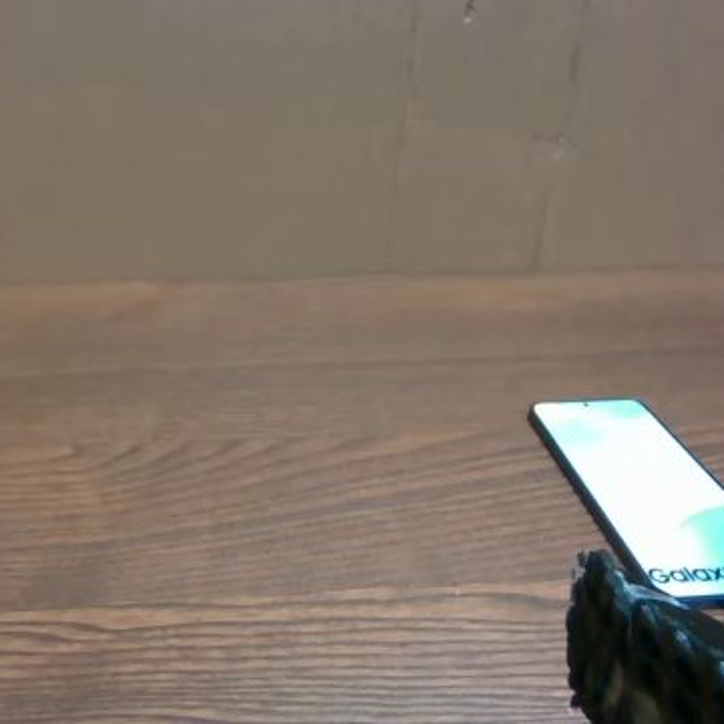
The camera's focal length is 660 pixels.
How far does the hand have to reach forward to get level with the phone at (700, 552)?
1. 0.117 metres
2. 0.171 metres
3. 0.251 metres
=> 2
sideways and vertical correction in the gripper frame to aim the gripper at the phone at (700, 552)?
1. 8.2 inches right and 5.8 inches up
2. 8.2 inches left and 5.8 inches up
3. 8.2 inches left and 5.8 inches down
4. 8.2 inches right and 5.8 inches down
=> 4
